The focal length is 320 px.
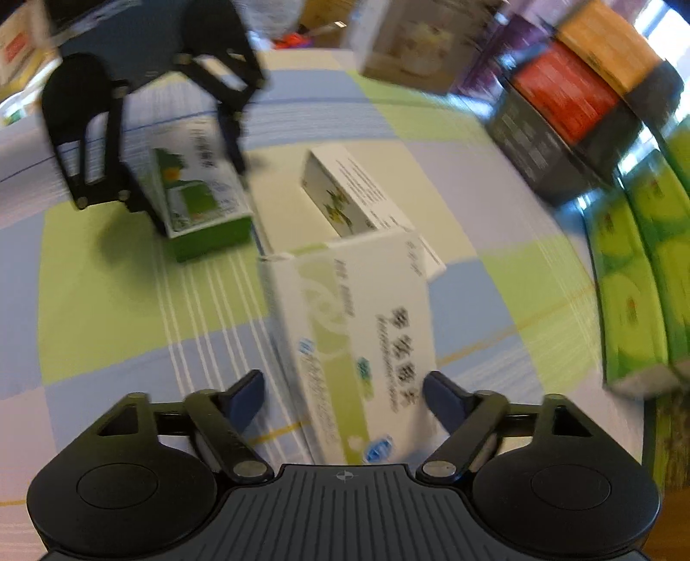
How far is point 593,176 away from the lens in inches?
10.33

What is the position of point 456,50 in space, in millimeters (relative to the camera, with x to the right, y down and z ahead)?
(141, -310, 298)

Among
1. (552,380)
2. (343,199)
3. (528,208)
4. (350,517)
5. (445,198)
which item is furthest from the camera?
(528,208)

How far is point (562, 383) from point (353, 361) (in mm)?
217

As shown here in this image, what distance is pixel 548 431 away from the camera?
0.064 m

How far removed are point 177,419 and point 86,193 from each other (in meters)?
0.144

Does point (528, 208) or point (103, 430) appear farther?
point (528, 208)

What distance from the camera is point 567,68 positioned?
22.0cm

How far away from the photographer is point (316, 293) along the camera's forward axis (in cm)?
12.4

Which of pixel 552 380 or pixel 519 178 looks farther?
pixel 519 178

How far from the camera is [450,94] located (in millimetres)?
368

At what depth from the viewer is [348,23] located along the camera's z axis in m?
0.732

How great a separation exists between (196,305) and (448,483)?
0.548ft

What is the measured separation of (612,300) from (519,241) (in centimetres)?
13.8

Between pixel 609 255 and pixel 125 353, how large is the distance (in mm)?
471

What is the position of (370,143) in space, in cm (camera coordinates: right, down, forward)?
(2.6, -14.8, 28.2)

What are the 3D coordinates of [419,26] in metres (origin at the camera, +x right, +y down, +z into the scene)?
(0.088, -0.318, 0.271)

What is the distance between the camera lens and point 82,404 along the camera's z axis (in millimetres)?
131

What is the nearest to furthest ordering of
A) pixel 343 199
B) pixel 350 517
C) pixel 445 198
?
1. pixel 350 517
2. pixel 343 199
3. pixel 445 198

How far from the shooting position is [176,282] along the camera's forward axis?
7.07 inches

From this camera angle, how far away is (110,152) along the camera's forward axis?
125 mm

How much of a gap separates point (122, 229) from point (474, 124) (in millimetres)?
423

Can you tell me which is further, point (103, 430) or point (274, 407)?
point (274, 407)
